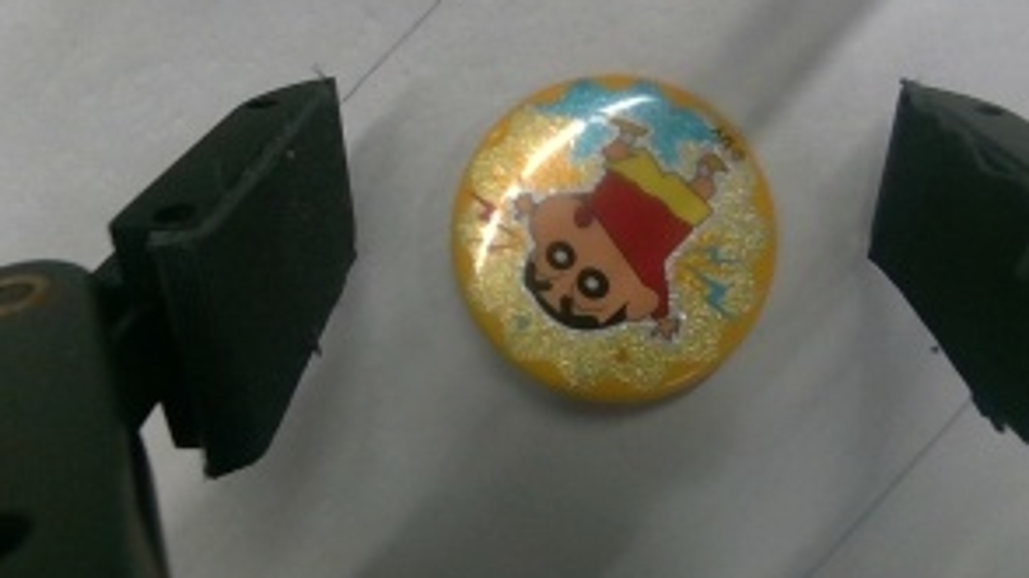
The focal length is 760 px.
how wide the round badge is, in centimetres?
4.3
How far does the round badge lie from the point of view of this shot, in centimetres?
10.0
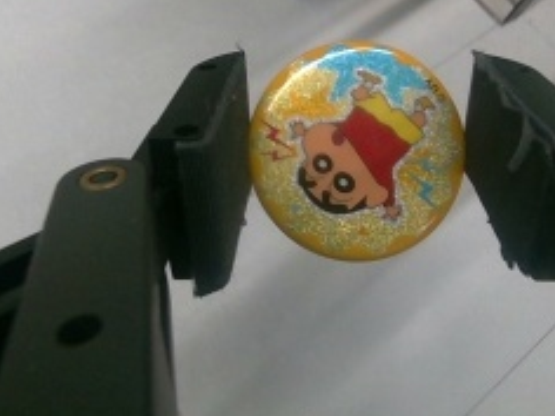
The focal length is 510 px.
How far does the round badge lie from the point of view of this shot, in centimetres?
9.2
